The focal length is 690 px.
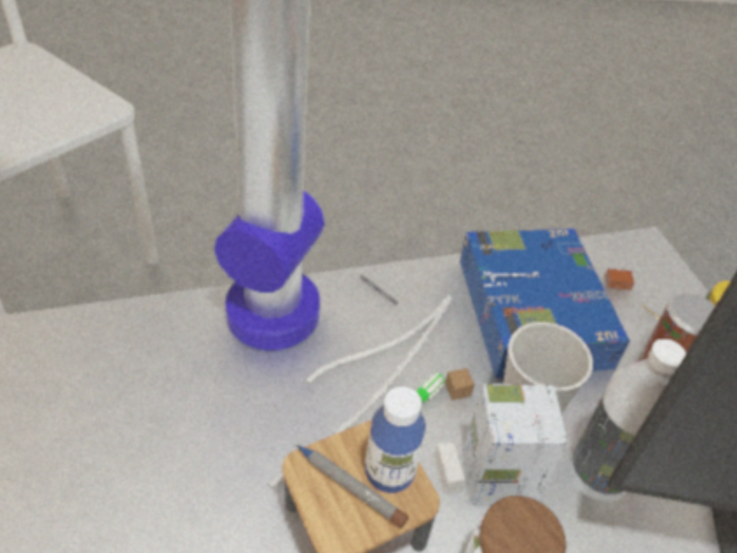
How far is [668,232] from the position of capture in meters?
2.097

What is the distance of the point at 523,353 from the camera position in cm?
79.1

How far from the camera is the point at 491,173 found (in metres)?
2.243

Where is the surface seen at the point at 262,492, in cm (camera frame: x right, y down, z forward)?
(-10.7, 22.1, 73.3)

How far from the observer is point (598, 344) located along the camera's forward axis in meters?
0.827

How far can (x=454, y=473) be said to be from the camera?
0.729 metres

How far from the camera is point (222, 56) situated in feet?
8.617

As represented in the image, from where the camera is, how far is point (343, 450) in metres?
0.676

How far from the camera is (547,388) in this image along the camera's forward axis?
0.691 m

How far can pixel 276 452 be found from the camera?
765 mm

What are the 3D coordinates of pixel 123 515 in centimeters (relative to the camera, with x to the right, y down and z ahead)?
(-23.8, 23.2, 71.0)

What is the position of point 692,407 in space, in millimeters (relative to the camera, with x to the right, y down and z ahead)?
(255, 103, 529)
